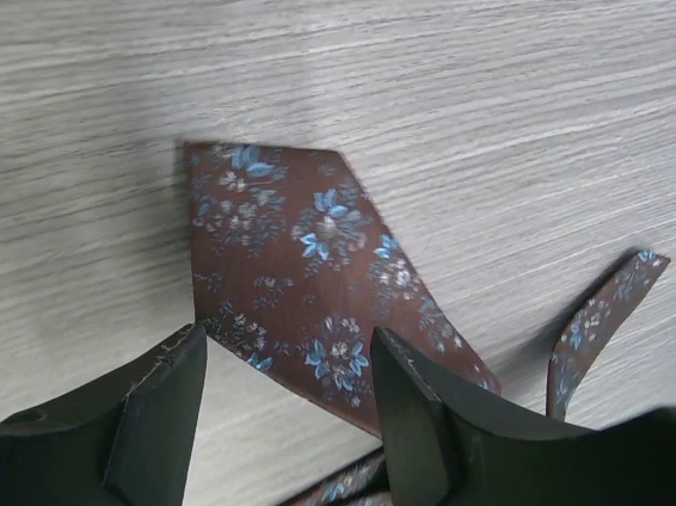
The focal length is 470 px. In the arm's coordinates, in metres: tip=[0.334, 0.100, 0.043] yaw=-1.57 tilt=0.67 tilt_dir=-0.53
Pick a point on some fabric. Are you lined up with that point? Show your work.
Fabric: at (300, 267)
Going straight down, the gripper lands at: (267, 317)
Gap right in the picture ≈ 0.014 m
Gap up in the picture ≈ 0.016 m
Picture right, in the arm's axes = (cos(yaw), sin(yaw)) = (cos(-1.57), sin(-1.57)) = (0.001, -1.000)
Picture up, in the arm's axes = (-sin(yaw), cos(yaw)) = (1.000, 0.001)
Move = gap right · picture right + gap up · picture up = 0.014 · (0.001, -1.000) + 0.016 · (1.000, 0.001) = (0.016, -0.014) m
New position = tip + move = (0.334, 0.100) + (0.016, -0.014) = (0.350, 0.086) m
Distance to move = √(0.016² + (-0.014)²) = 0.021 m
Lined up (within 0.02 m)? 0.021 ≥ 0.02, so no
